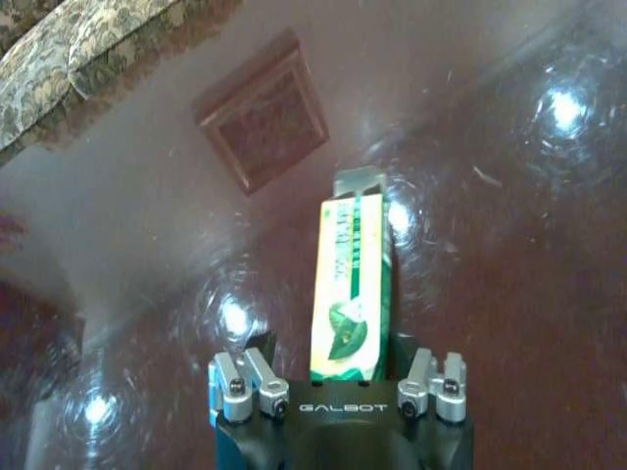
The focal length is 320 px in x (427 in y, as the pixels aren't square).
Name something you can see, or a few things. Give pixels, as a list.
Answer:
- green wrapper [351, 289]

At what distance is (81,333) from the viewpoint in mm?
380

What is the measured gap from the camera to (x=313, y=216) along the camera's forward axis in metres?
0.32

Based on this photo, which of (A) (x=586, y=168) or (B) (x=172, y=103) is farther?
(B) (x=172, y=103)

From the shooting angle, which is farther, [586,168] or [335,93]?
[335,93]

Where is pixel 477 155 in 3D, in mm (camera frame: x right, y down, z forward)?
(146, -57, 287)

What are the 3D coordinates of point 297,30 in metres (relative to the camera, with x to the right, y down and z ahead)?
(-0.028, -0.233, 0.474)

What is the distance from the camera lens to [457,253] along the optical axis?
259mm

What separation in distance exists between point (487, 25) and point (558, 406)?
0.963 ft

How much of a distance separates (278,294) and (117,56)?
0.93 m

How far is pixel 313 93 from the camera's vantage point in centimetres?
40.3

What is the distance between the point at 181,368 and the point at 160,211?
0.593ft

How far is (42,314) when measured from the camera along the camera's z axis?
42.0 centimetres

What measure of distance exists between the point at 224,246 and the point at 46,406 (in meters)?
0.24

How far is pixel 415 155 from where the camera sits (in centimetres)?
31.1

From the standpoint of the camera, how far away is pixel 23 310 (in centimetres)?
43.9

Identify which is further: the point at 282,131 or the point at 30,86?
the point at 30,86

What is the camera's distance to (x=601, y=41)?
28.8 cm
